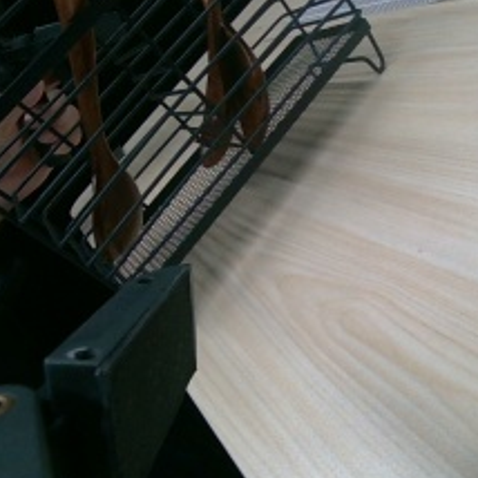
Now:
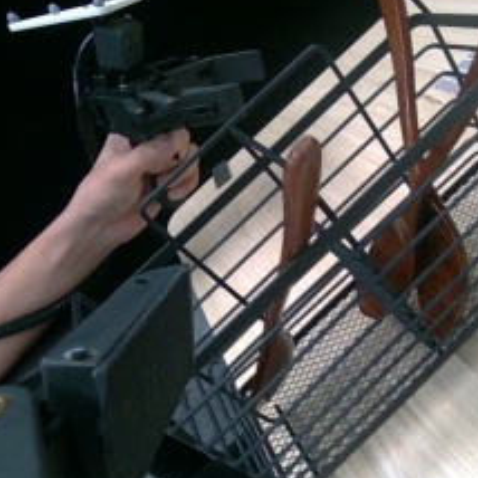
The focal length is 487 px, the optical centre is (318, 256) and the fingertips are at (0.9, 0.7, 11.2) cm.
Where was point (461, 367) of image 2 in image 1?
[284, 184]
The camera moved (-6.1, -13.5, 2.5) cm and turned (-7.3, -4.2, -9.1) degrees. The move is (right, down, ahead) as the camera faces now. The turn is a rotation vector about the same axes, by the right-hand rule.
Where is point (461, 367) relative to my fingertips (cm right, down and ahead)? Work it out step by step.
Same point in image 1: (284, 184)
Lens distortion: small
With the camera's turn undone = (284, 184) rotated by (7.3, 4.2, 9.1) degrees = (336, 118)
Parallax in y = 118 − 367 = -249 px
Pixels from centre = 118 − 256 = -138 px
Depth = (focal length × move down − pixels from centre × move ahead) ÷ parallax = (487 × (-13.5) − (-138) × 2.5) ÷ (-249) = (-6574.5 − (-345)) ÷ (-249) = -6229.5 ÷ (-249) = 25.0 cm
Right of the camera = (x − centre x) × depth ÷ focal length = (461 − 318) × 25.0 ÷ 487 = 7.3 cm
Down from the camera = (y − centre y) × depth ÷ focal length = (367 − 256) × 25.0 ÷ 487 = 5.7 cm
Offset = (right, down, depth) − fingertips = (7.3, 5.7, 25.0) − (0.9, 0.7, 11.2) = (6.4, 5.0, 13.8) cm
Between the fingers? no
